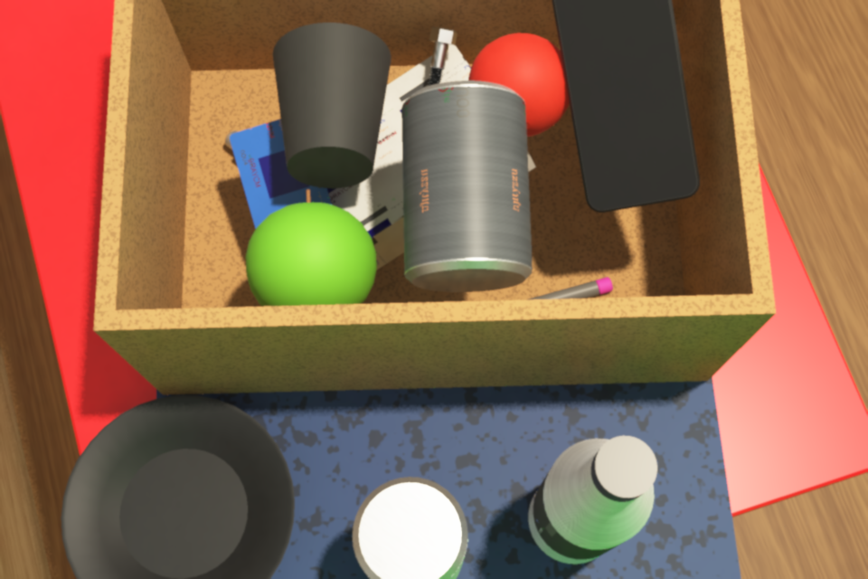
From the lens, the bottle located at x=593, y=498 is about 59.6 centimetres away.
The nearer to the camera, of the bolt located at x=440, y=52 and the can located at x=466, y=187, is the can.
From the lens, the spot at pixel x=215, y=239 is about 83.9 centimetres away.
